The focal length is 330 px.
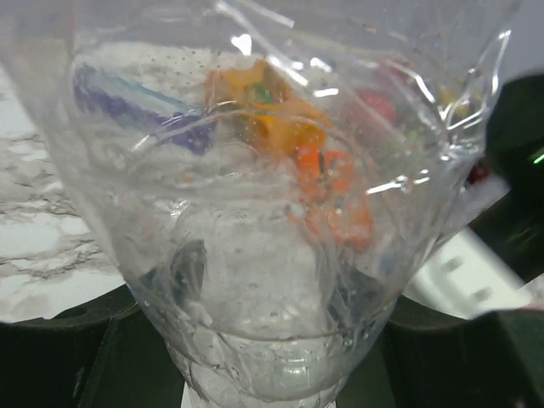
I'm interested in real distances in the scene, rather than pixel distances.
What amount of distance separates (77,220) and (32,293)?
8.7 cm

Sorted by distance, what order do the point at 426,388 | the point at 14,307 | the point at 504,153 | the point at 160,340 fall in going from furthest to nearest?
the point at 14,307
the point at 504,153
the point at 160,340
the point at 426,388

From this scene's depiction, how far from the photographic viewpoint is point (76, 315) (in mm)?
72

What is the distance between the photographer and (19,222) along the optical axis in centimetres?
34.5

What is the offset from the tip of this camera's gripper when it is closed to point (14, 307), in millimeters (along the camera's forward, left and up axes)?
(152, 232, -72)

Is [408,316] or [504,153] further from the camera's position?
[504,153]

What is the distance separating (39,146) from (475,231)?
1.548 ft

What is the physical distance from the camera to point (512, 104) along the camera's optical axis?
19.6 centimetres

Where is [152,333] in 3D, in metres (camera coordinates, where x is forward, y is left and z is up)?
(0.086, 0.032, -0.032)

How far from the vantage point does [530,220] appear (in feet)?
0.72

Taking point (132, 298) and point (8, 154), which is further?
point (8, 154)

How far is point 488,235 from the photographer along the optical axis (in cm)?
23.6

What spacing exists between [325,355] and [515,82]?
222mm

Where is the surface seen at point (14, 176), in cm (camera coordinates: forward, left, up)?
(37.1, 29.2, 3.6)

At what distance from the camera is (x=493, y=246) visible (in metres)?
0.23

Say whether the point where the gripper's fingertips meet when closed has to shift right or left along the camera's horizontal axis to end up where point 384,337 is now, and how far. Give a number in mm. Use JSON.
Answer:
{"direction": "right", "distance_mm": 26}

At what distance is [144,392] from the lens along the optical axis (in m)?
0.08

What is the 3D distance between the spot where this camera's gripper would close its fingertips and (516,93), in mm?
181

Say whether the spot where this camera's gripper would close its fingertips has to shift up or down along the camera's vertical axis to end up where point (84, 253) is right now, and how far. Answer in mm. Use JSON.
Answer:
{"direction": "down", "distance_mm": 30}

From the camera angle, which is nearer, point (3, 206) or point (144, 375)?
point (144, 375)

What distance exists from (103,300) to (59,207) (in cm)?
34.6

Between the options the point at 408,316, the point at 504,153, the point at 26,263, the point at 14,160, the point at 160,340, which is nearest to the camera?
the point at 408,316

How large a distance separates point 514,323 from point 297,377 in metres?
0.04

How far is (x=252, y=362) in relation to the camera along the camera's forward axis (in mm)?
59

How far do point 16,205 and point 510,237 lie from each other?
45.8cm

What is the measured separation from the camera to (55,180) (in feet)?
1.26

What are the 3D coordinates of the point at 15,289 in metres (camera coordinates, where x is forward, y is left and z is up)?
(0.310, 0.244, -0.077)
